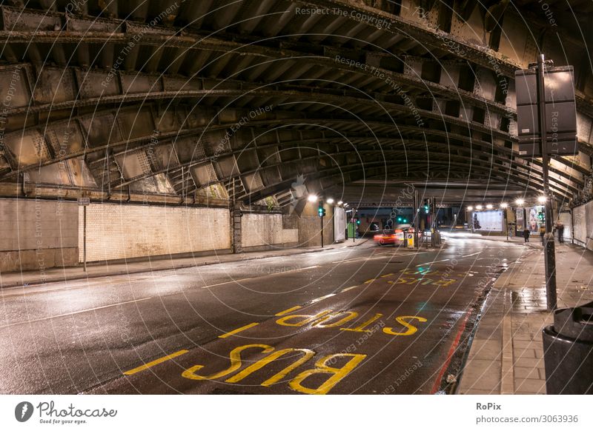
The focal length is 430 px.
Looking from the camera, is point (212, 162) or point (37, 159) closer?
point (37, 159)

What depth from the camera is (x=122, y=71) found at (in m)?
15.4

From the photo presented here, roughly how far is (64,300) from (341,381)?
9.41 meters

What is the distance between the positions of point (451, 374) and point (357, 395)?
1.72 metres

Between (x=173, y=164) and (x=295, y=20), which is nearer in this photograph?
(x=295, y=20)

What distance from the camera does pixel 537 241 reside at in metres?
44.7

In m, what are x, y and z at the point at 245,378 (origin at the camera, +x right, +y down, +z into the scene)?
(-0.64, 2.04, 5.38)

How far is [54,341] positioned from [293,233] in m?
31.3

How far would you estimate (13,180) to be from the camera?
57.9 ft

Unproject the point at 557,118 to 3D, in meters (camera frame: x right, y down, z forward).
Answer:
(4.91, -1.82, 8.06)

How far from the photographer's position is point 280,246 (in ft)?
118

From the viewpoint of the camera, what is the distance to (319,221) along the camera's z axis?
136 feet

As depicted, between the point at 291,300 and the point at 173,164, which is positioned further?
the point at 173,164

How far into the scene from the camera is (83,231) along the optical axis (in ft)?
66.7

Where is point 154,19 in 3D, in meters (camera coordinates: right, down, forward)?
(-3.98, -5.50, 12.01)

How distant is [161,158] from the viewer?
23.3 meters

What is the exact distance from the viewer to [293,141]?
2648 cm

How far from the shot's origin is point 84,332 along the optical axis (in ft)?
25.7

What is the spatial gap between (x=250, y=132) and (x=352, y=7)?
54.0 feet

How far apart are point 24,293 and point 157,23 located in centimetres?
905

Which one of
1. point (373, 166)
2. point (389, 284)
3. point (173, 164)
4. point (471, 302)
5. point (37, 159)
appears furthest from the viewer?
point (373, 166)

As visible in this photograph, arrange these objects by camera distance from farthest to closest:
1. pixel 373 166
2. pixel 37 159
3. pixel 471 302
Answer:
pixel 373 166, pixel 37 159, pixel 471 302

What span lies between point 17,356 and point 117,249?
648 inches
